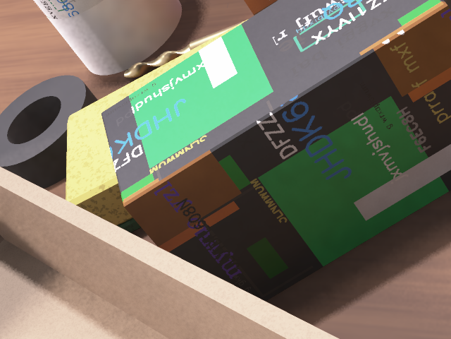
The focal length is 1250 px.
[request] From the camera, how far is point x=247, y=137? Use millimetres.
[reply] approximately 421 millimeters
[request] Tell me the distance from the viewpoint to point x=55, y=179. Use millimetres.
[reply] approximately 595 millimeters
[request] How far does point x=260, y=313 lie from the point of view of this shot? Use millimetres.
[reply] approximately 347 millimeters
[request] Check if point x=121, y=1 is closer to camera than point x=182, y=285. (yes/no)
[reply] no
[request] Check if point x=329, y=142 is closer to camera than point x=122, y=94. (yes/no)
[reply] yes
[request] Please compute the straight-line distance between point x=121, y=1 and point x=329, y=142. Use millimetres.
[reply] approximately 218 millimeters
[request] Could you work out the distance between point x=55, y=179 and point x=260, y=313? Use millimetres.
[reply] approximately 267 millimeters
